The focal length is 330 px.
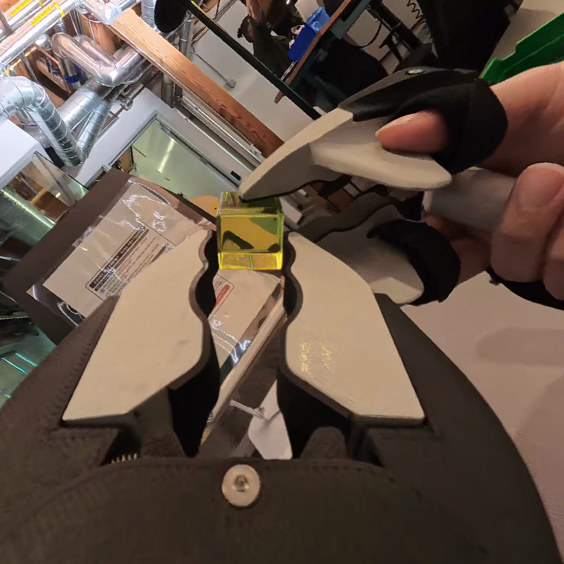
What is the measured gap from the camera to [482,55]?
1071 millimetres

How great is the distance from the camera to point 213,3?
419.1 cm

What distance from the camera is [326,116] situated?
13.3 centimetres

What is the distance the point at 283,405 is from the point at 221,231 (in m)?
0.068

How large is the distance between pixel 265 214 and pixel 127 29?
3.517 meters

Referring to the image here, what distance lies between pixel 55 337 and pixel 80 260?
4.52 inches

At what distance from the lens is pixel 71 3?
7.122 feet

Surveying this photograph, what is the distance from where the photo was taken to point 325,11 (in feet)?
6.709

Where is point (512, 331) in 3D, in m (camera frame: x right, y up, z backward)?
(0.216, -0.044, -0.343)

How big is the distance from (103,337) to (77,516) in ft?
0.127

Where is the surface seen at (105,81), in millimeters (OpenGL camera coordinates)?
(-1628, 1827, -2696)

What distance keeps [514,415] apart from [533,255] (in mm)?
226

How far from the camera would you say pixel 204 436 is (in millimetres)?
440

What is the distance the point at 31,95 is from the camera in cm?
214.2

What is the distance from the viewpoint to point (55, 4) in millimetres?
2111

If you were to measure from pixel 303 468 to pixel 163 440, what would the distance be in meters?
0.025

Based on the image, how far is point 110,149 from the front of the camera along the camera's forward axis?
362.7 cm

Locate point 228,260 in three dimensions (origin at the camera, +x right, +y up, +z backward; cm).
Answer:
(-2.2, 0.9, -12.6)
